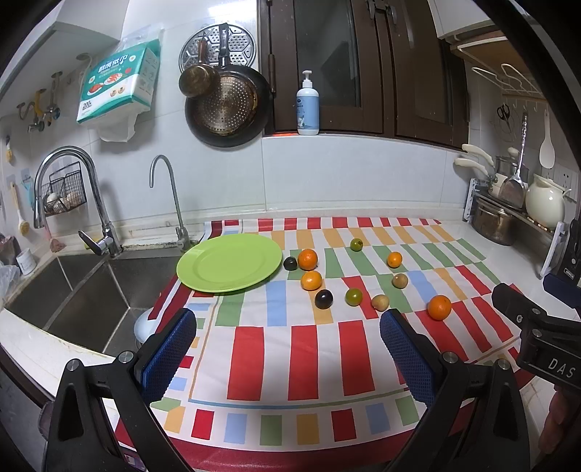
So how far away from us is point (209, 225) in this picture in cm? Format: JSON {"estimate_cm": 60.9}
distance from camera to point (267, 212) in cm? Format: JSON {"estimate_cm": 61.5}
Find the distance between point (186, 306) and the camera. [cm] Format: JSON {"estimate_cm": 34.1}
